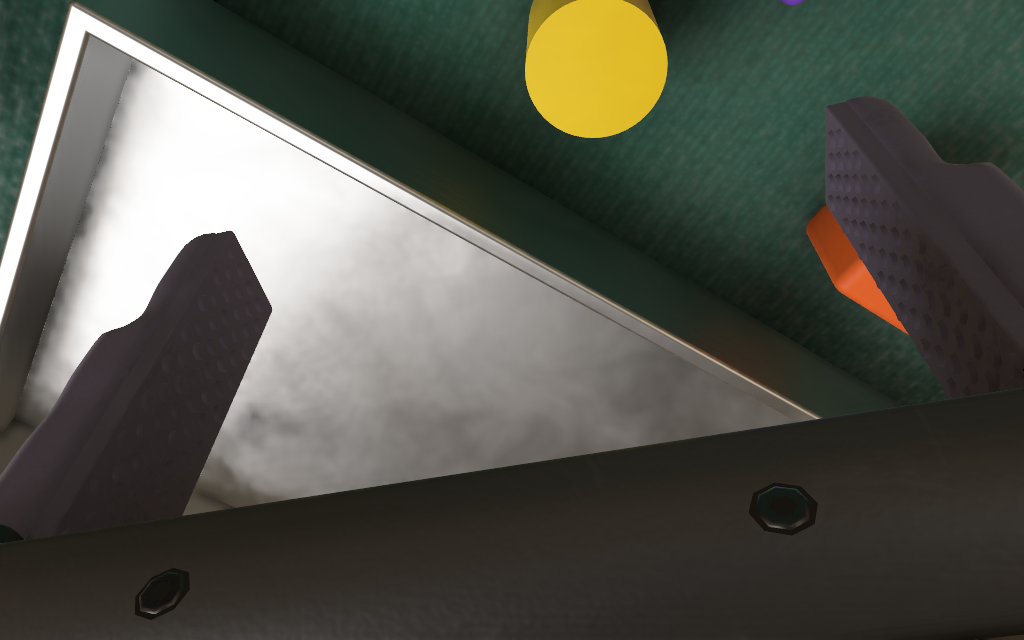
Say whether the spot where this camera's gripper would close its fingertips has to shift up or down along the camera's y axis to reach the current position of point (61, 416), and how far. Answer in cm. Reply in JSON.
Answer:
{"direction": "down", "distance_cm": 3.4}

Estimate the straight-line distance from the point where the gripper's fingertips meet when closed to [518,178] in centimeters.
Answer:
17.6

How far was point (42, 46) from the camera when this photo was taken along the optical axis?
0.30 m

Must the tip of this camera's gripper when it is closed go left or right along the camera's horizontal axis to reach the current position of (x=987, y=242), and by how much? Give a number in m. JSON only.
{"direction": "right", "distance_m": 0.056}

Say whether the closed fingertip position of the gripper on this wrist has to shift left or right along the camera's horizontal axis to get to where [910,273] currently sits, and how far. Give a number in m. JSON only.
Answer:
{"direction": "right", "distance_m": 0.053}

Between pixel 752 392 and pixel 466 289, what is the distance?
0.13 m

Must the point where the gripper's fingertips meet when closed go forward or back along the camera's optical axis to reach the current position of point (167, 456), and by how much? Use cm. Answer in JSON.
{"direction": "back", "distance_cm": 3.1}

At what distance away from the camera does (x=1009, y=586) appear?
0.164 ft

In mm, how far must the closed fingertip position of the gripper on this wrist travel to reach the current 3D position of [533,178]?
176

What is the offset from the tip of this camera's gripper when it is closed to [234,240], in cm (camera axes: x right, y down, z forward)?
(-5.6, 0.4, 0.2)

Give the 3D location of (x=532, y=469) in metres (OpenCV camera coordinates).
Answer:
(0.002, 0.013, 0.067)

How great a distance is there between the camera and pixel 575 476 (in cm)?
6.6

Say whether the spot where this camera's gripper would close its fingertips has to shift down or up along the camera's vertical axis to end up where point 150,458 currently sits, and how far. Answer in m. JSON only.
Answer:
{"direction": "down", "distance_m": 0.040}

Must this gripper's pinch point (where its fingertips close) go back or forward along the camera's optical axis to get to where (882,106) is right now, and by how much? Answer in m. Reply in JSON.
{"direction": "back", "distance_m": 0.021}

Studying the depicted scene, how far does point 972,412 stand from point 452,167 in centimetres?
25.0

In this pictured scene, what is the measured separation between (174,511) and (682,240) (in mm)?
258

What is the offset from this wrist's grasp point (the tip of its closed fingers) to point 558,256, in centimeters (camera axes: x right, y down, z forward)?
(1.5, -0.4, 14.1)

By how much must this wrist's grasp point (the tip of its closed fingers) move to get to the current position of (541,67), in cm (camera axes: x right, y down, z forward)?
(0.7, -5.9, 9.5)

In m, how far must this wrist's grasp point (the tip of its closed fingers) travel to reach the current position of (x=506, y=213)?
0.14

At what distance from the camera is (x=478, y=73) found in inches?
11.75
